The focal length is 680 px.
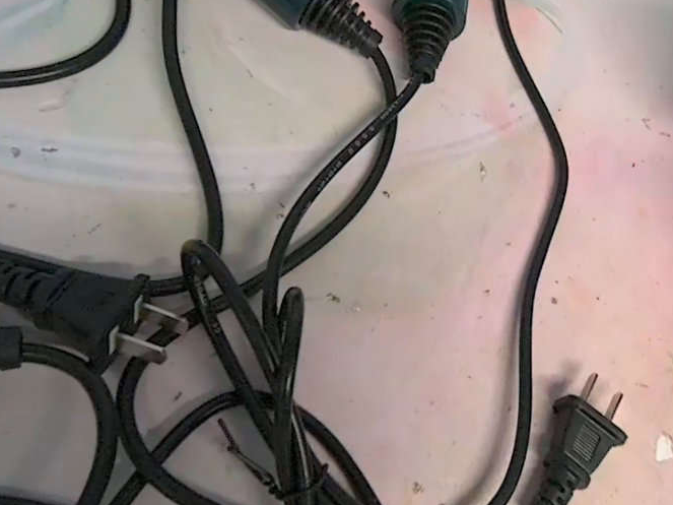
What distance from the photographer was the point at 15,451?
22.3 centimetres

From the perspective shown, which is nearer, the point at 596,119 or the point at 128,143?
the point at 128,143

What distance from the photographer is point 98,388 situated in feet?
0.72

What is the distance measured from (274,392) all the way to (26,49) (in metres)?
0.14

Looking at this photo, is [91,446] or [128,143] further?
[128,143]

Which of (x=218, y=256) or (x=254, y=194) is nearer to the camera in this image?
(x=218, y=256)

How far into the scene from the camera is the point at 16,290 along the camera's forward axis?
229mm

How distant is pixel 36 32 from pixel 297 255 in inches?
4.55

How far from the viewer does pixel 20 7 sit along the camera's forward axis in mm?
275

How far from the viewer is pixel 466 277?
0.27 meters

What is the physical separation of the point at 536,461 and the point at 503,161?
0.12 m

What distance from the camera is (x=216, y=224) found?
10.01 inches

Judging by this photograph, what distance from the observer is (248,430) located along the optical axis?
23.5 centimetres

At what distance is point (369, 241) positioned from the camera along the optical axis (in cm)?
26.7

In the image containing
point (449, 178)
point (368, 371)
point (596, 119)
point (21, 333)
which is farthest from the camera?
point (596, 119)

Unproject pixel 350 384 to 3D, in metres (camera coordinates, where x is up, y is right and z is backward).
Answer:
(-0.043, 0.008, -0.246)

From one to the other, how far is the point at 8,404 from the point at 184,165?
8.6 cm

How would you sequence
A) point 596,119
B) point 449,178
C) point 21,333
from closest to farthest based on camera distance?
1. point 21,333
2. point 449,178
3. point 596,119

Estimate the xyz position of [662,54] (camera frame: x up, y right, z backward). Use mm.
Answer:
(102, 179, -342)

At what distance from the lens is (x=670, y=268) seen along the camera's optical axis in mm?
291

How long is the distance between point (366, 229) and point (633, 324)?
122 mm

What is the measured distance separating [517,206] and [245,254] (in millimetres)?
112

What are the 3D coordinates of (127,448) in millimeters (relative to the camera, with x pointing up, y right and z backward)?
(-51, -55, -221)
